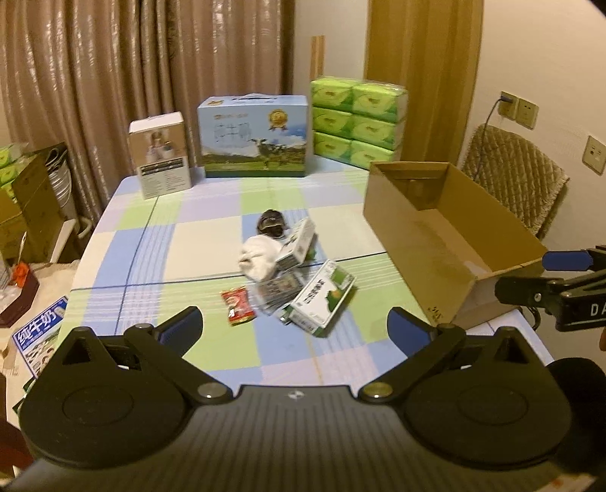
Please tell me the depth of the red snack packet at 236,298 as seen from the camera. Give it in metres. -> 0.41 m
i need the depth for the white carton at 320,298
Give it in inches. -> 15 in
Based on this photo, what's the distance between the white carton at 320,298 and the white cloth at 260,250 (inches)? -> 5 in
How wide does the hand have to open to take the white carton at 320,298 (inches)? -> 2 in
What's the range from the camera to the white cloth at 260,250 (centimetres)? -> 45 cm
